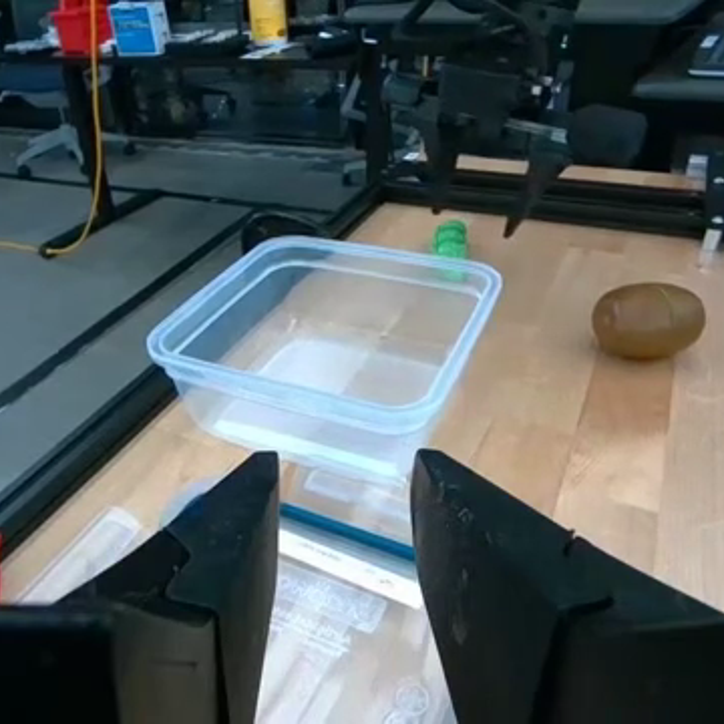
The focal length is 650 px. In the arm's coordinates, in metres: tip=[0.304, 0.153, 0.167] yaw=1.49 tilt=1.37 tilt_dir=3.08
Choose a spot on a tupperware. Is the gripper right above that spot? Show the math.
Tupperware: pixel (324, 352)
Spot straight below the gripper: below the image
Error right in the image ≈ 0.002 m
Error up in the image ≈ 0.313 m
Image right, in the arm's axes = (cos(yaw), sin(yaw)) = (cos(1.49), sin(1.49)) = (0.081, 0.997)
Image up, in the arm's axes = (-sin(yaw), cos(yaw)) = (-0.997, 0.081)
Move = error right * image right + error up * image up = 0.002 * (0.081, 0.997) + 0.313 * (-0.997, 0.081) = (-0.312, 0.027) m
New position = tip + move = (0.304, 0.153) + (-0.312, 0.027) = (-0.008, 0.180) m
Length of the move = sqrt((-0.312)^2 + 0.027^2) = 0.313 m
Lined up (within 0.02 m)? 0.313 >= 0.02, so no
